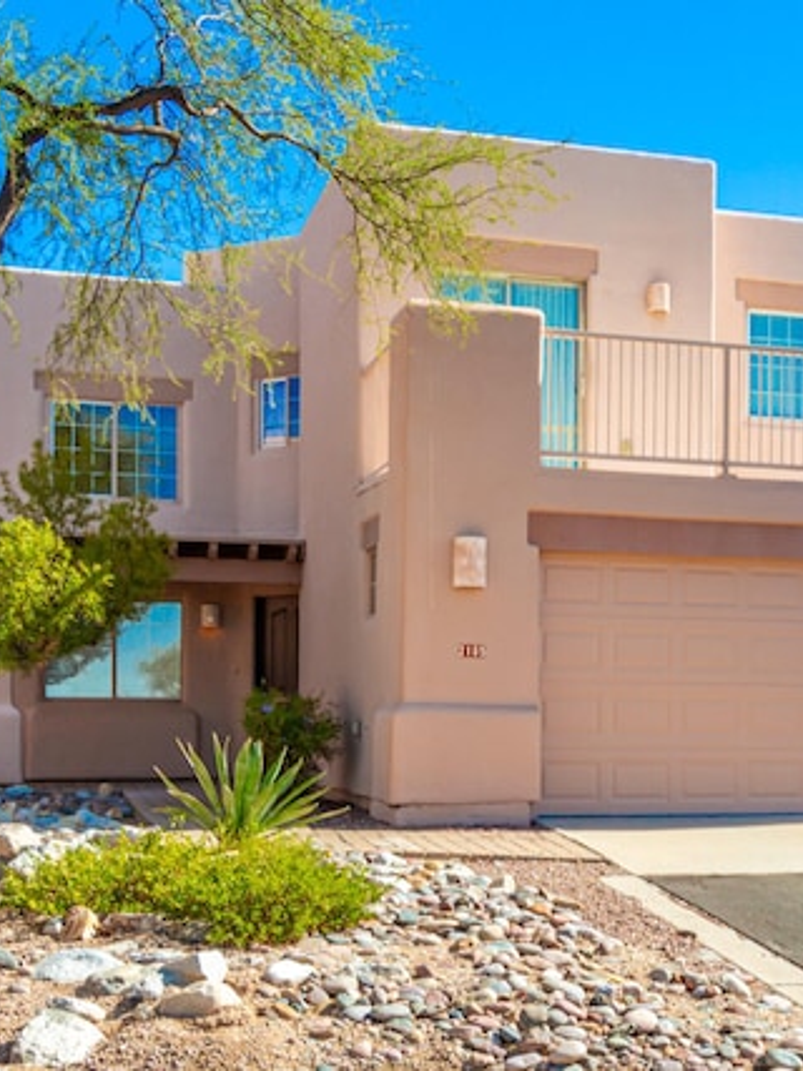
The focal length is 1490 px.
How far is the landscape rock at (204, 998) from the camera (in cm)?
607.4
